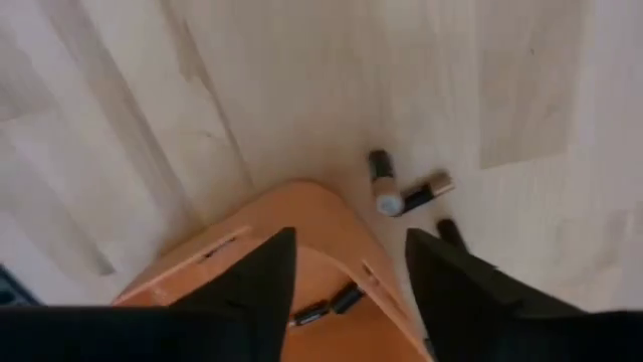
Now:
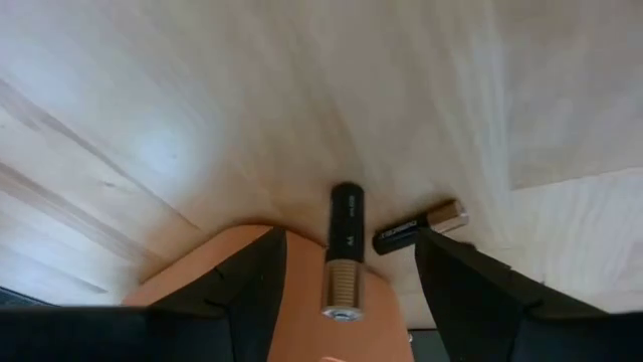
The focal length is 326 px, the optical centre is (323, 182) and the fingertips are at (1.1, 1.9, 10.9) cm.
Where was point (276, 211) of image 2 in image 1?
[322, 174]
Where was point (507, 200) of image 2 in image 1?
[478, 176]
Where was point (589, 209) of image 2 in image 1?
[527, 191]
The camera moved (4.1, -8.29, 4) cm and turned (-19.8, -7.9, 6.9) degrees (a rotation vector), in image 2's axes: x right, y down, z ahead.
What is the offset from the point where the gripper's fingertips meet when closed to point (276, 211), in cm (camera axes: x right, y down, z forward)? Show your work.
Match in image 1: (322, 174)
Lens distortion: small
Corrected for the turn = (322, 174) rotated by (19.8, 7.9, -6.9) degrees = (361, 52)
Disparity in y = 52 - 211 = -159 px
Pixels from centre = 52 - 182 = -130 px
Depth = (focal length · move down - pixels from centre · move ahead) / disparity = (326 · (-8.29) - (-130) · 4) / (-159) = (-2702.54 - (-520)) / (-159) = -2182.54 / (-159) = 13.7 cm
Right of the camera = (x - centre x) · depth / focal length = (276 - 323) · 13.7 / 326 = -2.0 cm
Down from the camera = (y - centre y) · depth / focal length = (211 - 182) · 13.7 / 326 = 1.2 cm
From the fingertips = (right, down, depth) - fingertips = (-2.0, 1.2, 13.7) - (1.1, 1.9, 10.9) = (-3.1, -0.7, 2.8) cm
Between the fingers? no
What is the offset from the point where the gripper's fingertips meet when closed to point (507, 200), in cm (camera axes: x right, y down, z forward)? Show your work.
Match in image 1: (478, 176)
Lens distortion: small
Corrected for the turn = (478, 176) rotated by (19.8, 7.9, -6.9) degrees = (544, 26)
Disparity in y = 26 - 200 = -174 px
Pixels from centre = 26 - 182 = -156 px
Depth = (focal length · move down - pixels from centre · move ahead) / disparity = (326 · (-8.29) - (-156) · 4) / (-174) = (-2702.54 - (-624)) / (-174) = -2078.54 / (-174) = 11.9 cm
Right of the camera = (x - centre x) · depth / focal length = (507 - 323) · 11.9 / 326 = 6.7 cm
Down from the camera = (y - centre y) · depth / focal length = (200 - 182) · 11.9 / 326 = 0.7 cm
From the fingertips = (right, down, depth) - fingertips = (6.7, 0.7, 11.9) - (1.1, 1.9, 10.9) = (5.6, -1.2, 1.0) cm
Between the fingers? no
